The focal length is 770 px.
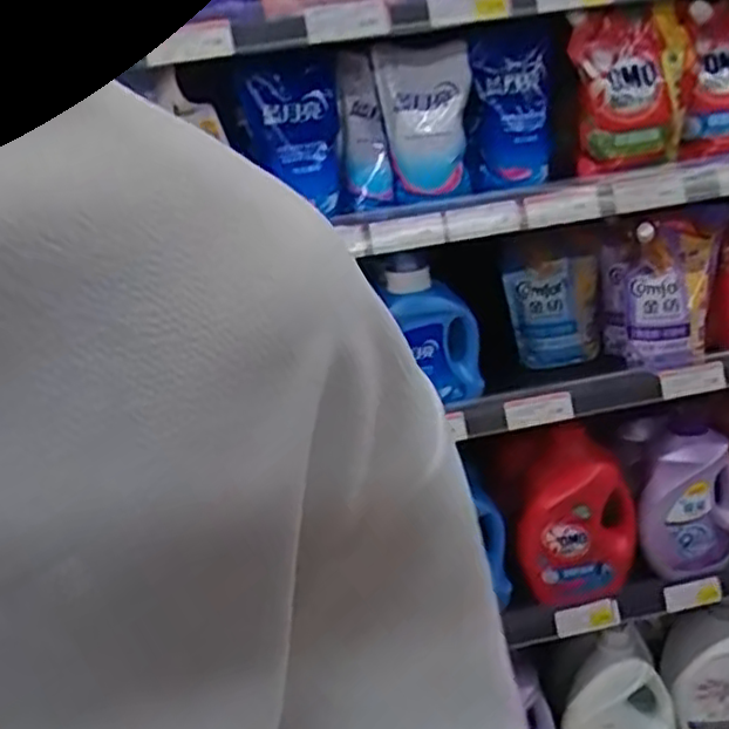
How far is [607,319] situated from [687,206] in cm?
19.4

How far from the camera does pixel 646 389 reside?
3.480 ft

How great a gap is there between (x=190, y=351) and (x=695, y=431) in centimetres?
114.5

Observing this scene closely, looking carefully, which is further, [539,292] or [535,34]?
[539,292]

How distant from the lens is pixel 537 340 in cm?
116.2

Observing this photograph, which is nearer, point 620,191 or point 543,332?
point 620,191

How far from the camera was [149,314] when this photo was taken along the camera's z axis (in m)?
0.196

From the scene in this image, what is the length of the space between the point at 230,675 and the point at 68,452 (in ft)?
0.310

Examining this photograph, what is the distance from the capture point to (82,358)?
7.43 inches

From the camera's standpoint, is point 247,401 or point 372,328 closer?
point 247,401

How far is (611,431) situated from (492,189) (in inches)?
18.83

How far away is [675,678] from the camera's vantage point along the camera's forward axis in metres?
1.361

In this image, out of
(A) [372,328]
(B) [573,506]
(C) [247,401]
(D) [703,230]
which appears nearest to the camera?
(C) [247,401]

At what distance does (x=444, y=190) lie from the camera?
973 mm

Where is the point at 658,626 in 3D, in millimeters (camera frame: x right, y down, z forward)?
(532, 475, 1402)

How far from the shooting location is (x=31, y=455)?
0.613 ft

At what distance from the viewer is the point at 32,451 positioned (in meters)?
0.187

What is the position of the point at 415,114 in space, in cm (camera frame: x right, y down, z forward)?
(6.3, -30.8, 95.4)

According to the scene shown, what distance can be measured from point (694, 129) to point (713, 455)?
0.502 metres

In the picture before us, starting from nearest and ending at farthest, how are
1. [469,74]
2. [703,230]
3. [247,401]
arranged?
1. [247,401]
2. [469,74]
3. [703,230]

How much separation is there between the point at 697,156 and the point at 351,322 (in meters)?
0.958

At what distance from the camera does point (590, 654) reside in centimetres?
131.3

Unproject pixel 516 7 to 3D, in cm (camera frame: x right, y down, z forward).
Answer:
(17.9, -42.2, 91.7)
